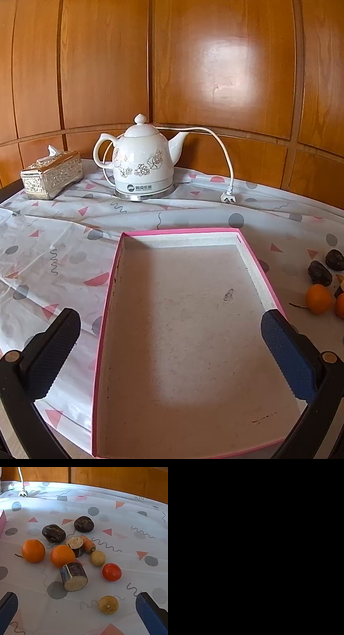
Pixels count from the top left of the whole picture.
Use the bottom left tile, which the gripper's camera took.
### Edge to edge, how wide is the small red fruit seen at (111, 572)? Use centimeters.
3.2 centimeters

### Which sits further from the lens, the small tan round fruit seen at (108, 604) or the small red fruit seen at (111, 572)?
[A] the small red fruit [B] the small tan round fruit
A

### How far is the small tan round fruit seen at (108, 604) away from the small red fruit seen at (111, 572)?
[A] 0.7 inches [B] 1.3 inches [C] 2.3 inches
C

